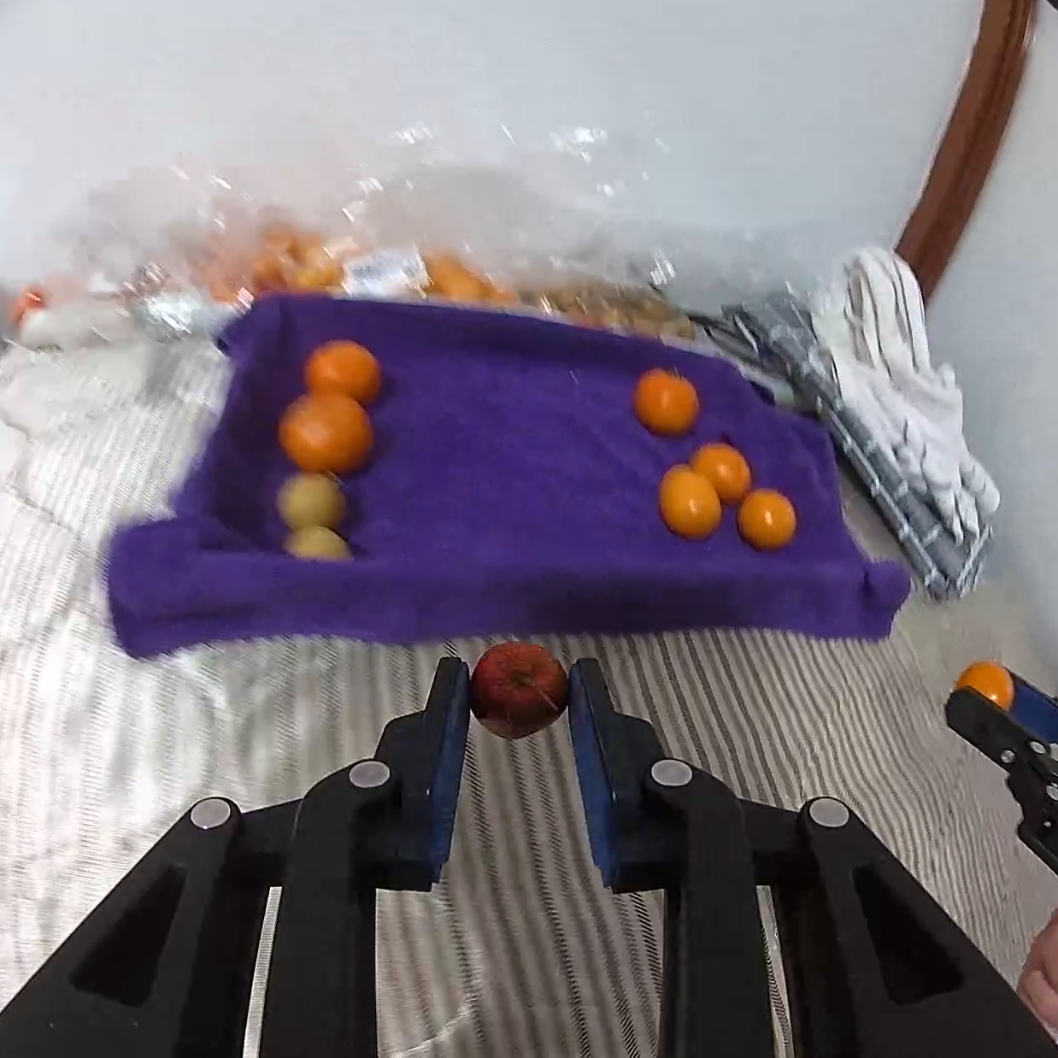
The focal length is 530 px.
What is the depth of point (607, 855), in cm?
6.6
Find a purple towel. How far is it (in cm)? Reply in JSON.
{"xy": [504, 500], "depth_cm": 25.4}
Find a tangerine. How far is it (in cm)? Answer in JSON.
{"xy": [323, 431], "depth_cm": 21.7}
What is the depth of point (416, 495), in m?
0.241
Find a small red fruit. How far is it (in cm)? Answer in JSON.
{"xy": [518, 689], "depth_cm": 11.1}
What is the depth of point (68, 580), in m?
0.167
